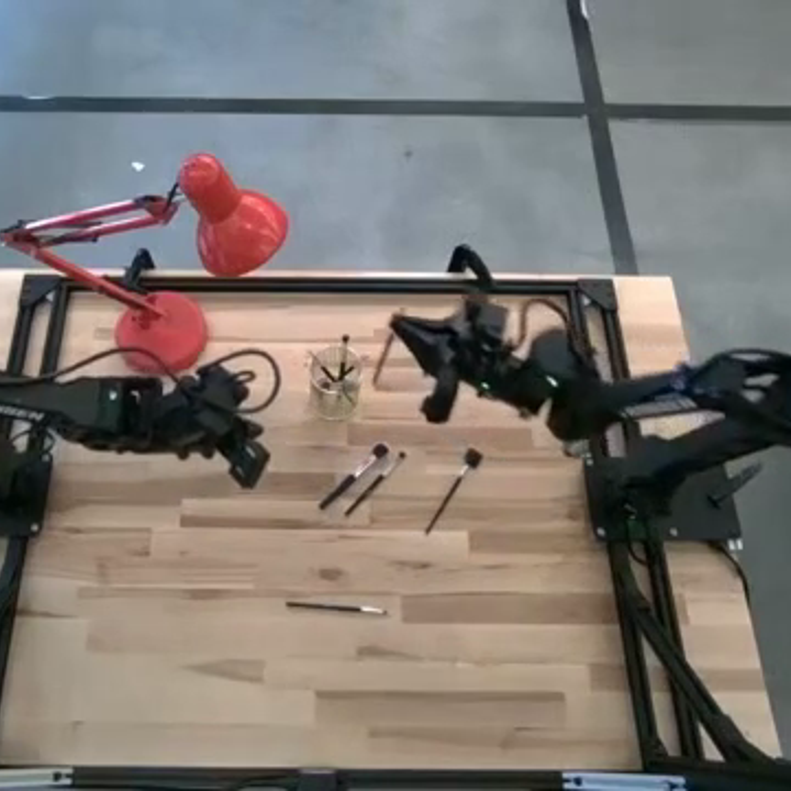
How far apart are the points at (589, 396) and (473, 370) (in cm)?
14.0
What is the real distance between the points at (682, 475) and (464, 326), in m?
0.33
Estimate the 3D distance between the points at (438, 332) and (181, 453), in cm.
34.9
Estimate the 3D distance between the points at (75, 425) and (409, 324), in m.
0.41
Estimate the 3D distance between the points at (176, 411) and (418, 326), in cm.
31.6
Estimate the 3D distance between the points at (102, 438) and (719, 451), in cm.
69.1
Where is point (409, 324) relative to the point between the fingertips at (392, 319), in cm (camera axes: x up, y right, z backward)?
-0.6, 2.1, 0.4
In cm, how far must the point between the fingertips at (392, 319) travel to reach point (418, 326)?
3.3
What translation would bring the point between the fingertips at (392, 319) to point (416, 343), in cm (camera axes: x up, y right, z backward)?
-3.0, 2.9, 0.6
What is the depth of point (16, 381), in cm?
71.9
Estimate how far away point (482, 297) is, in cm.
89.1
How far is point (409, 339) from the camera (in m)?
0.86
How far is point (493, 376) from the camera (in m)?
0.84
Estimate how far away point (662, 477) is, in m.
0.88
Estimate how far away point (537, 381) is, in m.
0.80
